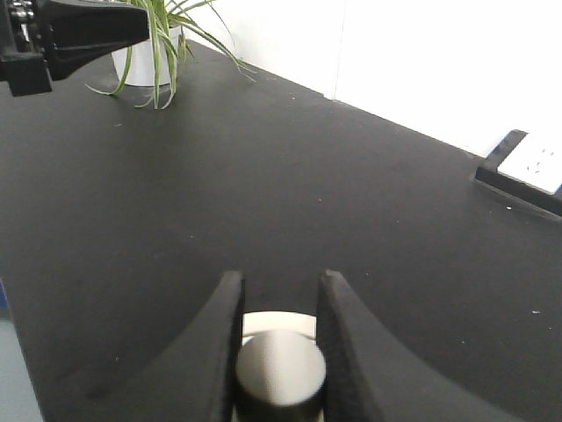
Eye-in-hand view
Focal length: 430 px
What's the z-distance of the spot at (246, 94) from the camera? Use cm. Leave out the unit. 103.7
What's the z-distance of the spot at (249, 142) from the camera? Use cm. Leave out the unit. 79.9
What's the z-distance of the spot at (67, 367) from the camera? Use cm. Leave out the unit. 37.5
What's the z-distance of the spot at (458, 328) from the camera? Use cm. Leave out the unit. 43.1
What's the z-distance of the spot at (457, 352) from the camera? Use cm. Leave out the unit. 40.5
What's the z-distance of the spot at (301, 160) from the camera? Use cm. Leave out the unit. 74.5
